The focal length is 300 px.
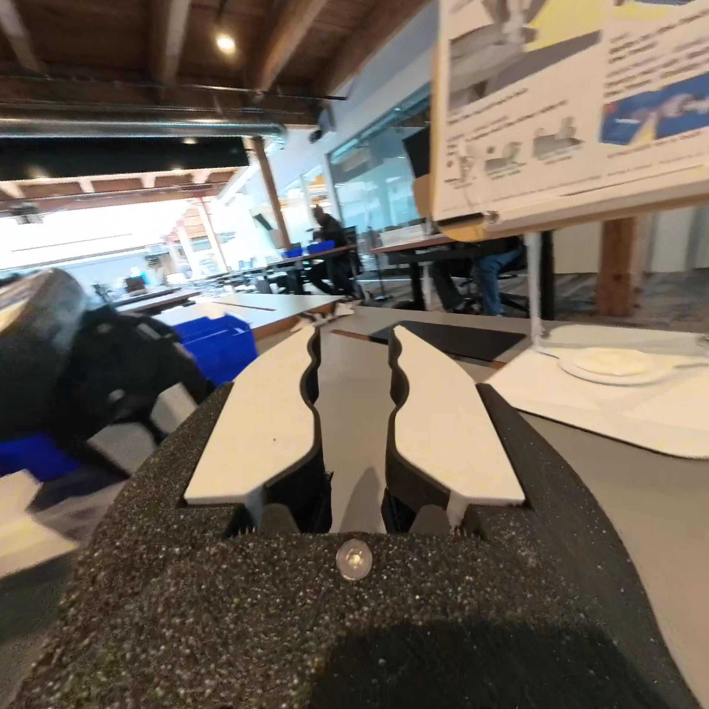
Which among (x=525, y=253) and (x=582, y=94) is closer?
(x=582, y=94)

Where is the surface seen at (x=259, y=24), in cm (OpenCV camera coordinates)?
(-111.4, -388.1, 349.9)

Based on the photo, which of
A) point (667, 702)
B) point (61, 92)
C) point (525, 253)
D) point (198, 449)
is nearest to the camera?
point (667, 702)

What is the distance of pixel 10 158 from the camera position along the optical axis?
3.391 metres

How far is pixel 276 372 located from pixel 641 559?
0.201 metres

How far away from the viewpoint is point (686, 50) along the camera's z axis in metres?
0.204

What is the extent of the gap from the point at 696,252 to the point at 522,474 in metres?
3.836

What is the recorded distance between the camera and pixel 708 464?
0.186 meters

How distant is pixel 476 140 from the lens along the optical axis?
299 millimetres

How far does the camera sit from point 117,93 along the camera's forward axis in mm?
3516

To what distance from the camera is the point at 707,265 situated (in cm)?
249.0

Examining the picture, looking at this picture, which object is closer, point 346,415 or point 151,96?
point 346,415

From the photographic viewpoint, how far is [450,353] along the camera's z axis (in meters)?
0.424

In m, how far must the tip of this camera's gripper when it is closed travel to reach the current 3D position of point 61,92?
5.287

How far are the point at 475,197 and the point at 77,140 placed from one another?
5.484 metres

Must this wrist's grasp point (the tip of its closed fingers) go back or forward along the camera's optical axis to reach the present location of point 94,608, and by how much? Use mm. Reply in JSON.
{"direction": "back", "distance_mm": 96}

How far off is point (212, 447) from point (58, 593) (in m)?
0.250

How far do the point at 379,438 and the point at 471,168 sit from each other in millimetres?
288

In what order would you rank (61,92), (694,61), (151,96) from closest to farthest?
(694,61), (61,92), (151,96)

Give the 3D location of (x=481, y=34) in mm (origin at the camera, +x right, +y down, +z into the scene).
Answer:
(122, -307, 285)

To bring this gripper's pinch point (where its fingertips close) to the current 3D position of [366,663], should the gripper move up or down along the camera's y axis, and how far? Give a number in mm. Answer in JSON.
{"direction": "down", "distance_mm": 51}

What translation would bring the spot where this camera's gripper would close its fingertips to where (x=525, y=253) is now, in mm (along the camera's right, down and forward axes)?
(1144, -662, 1845)

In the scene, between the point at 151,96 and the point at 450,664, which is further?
the point at 151,96

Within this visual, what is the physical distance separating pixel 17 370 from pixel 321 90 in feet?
20.139

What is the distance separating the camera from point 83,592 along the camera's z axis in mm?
48

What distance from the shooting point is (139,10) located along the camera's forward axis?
2.929 meters

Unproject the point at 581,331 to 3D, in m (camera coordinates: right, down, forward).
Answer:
(0.292, -0.030, 0.383)
